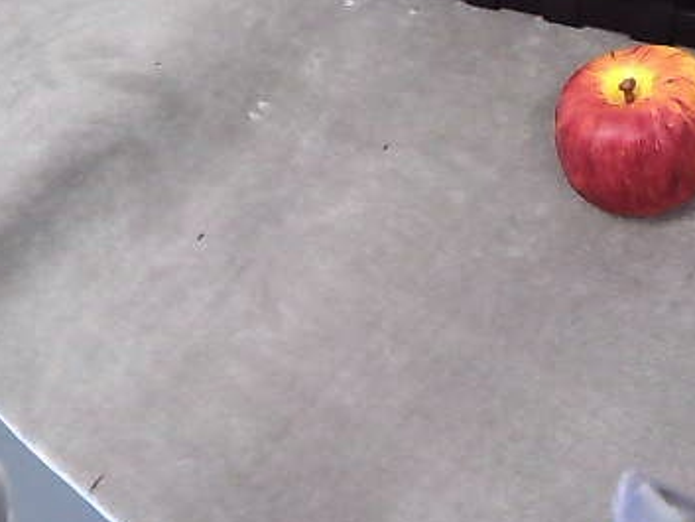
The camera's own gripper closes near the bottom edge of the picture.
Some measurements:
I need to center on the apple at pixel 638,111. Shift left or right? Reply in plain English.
In the photo, the apple at pixel 638,111 is found to the right of the gripper.

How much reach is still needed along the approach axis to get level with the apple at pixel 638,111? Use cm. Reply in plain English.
Along the gripper's pointing direction, the apple at pixel 638,111 lies ahead of the fingertips by 27.3 centimetres.

